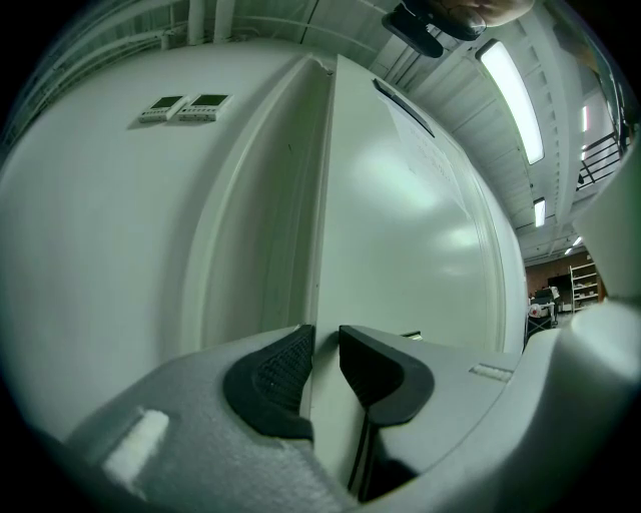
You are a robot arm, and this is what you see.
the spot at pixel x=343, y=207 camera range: 0.12 metres
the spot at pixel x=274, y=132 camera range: 0.19 metres
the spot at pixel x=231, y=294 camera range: 0.13 metres
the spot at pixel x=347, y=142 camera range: 0.15 metres
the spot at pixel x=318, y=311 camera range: 0.10 metres
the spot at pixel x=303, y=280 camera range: 0.11 metres
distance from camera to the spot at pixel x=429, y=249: 0.18 metres
